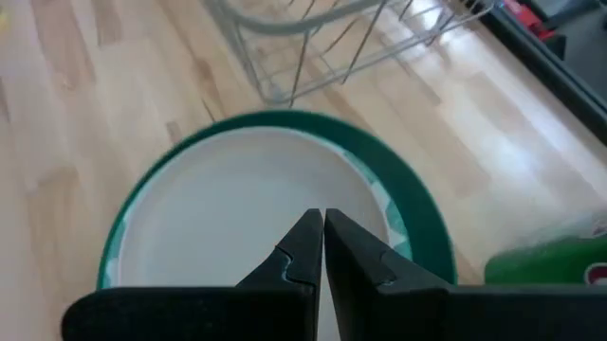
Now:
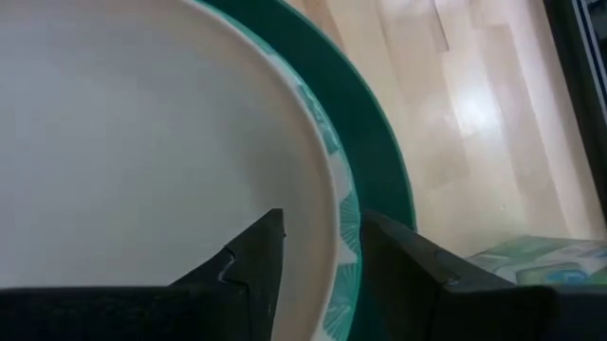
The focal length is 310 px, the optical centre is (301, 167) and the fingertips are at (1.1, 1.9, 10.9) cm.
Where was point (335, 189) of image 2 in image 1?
[379, 204]
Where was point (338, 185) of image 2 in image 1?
[380, 200]
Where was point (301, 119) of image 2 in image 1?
[351, 172]
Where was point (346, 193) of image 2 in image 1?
[387, 203]
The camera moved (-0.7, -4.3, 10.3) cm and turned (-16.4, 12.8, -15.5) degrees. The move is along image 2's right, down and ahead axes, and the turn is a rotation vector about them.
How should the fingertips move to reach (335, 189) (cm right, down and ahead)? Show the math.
Same point in image 1: (379, 204)
Lens distortion: small
With the camera's turn undone = (379, 204) rotated by (16.4, -12.8, 15.5) degrees = (308, 125)
Disparity in y = 125 - 189 = -64 px
Pixels from centre = 125 - 167 = -42 px
Depth = (focal length * move down - pixels from centre * move ahead) / disparity = (310 * (-4.3) - (-42) * 10.3) / (-64) = (-1333 - (-432.6)) / (-64) = -900.4 / (-64) = 14.1 cm
Right of the camera = (x - centre x) * depth / focal length = (335 - 301) * 14.1 / 310 = 1.5 cm
Down from the camera = (y - centre y) * depth / focal length = (189 - 167) * 14.1 / 310 = 1.0 cm
Offset = (right, down, depth) - fingertips = (1.5, 1.0, 14.1) - (1.1, 1.9, 10.9) = (0.4, -0.9, 3.2) cm
Is that point where the fingertips would close? no
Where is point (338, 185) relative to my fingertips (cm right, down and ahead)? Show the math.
Same point in image 1: (380, 200)
Lens distortion: small
With the camera's turn undone = (380, 200) rotated by (16.4, -12.8, 15.5) degrees = (310, 122)
Disparity in y = 122 - 185 = -63 px
Pixels from centre = 122 - 167 = -45 px
Depth = (focal length * move down - pixels from centre * move ahead) / disparity = (310 * (-4.3) - (-45) * 10.3) / (-63) = (-1333 - (-463.5)) / (-63) = -869.5 / (-63) = 13.8 cm
Right of the camera = (x - centre x) * depth / focal length = (338 - 301) * 13.8 / 310 = 1.6 cm
Down from the camera = (y - centre y) * depth / focal length = (185 - 167) * 13.8 / 310 = 0.8 cm
Offset = (right, down, depth) - fingertips = (1.6, 0.8, 13.8) - (1.1, 1.9, 10.9) = (0.5, -1.1, 2.9) cm
Is that point where the fingertips would close? no
